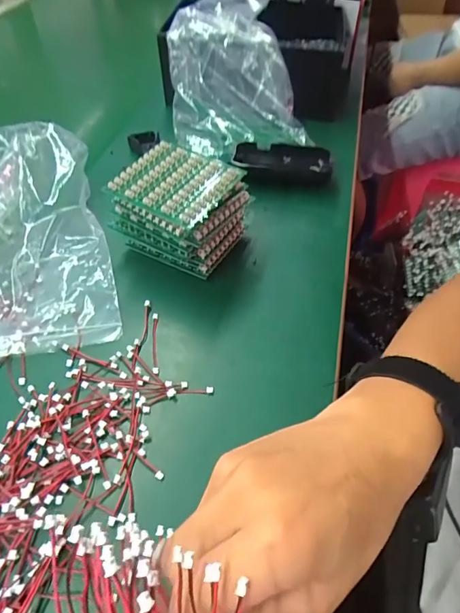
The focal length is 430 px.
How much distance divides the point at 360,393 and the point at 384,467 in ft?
0.153

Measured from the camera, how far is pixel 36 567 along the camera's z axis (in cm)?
24.6

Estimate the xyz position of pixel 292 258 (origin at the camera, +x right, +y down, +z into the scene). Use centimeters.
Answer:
(6.3, -4.7, 42.2)

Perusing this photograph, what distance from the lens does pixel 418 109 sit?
0.980 metres

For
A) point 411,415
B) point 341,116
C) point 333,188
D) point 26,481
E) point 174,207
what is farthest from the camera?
point 341,116

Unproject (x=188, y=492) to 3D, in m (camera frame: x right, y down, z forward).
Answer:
(-0.026, 0.119, 0.275)

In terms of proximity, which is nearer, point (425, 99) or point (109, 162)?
point (109, 162)

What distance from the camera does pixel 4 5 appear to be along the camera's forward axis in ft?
3.271

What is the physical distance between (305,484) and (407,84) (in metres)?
1.146

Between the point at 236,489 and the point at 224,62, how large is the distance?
1.733ft

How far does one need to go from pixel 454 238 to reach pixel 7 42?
1081 millimetres

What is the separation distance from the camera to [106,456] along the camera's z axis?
0.289m

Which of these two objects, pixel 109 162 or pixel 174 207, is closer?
pixel 174 207

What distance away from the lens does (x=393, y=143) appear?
0.985m

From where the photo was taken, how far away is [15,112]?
1154 mm

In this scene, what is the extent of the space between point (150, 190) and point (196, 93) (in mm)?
249

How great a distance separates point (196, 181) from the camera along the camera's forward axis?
1.203 ft

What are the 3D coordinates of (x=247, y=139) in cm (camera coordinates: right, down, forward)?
(2.2, -19.8, 52.2)

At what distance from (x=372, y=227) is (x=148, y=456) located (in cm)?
143.4

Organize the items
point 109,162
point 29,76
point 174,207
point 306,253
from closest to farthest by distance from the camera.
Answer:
point 174,207 → point 306,253 → point 109,162 → point 29,76

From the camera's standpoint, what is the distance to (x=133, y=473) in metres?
0.282

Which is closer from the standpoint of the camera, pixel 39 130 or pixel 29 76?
pixel 39 130

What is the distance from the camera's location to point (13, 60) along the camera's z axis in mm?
1091
